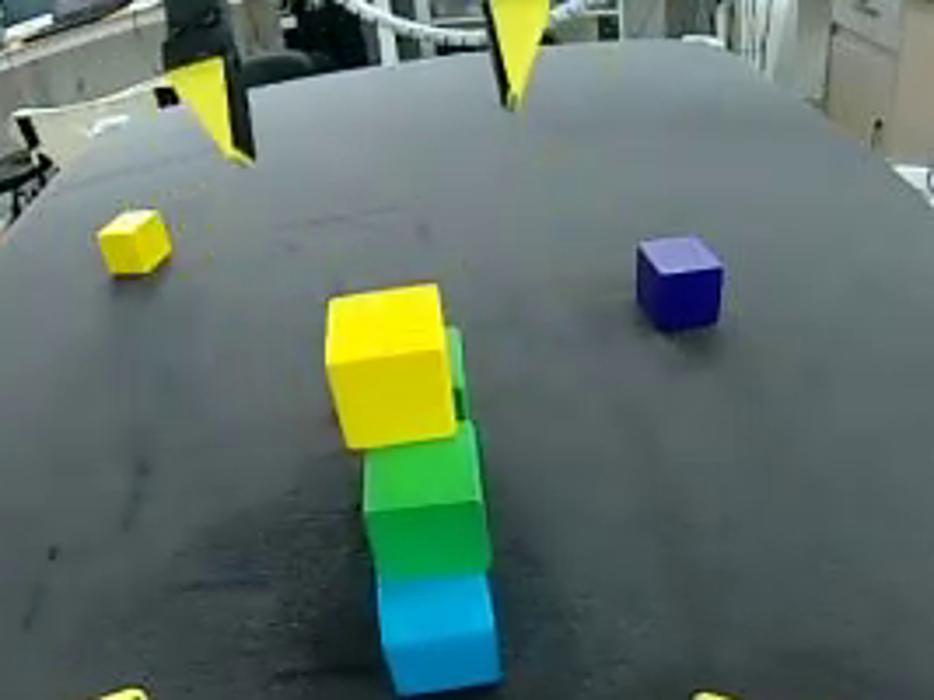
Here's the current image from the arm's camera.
For the green cube @ (425,509) to get to the blue cube @ (680,278), it must be dragged across the image to the right.
Moving the green cube @ (425,509) over to the flat-lying yellow cube @ (138,243) requires a horizontal shift in the frame to the left.
In image terms, the vertical direction the green cube @ (425,509) must move to reach the blue cube @ (680,278) is up.
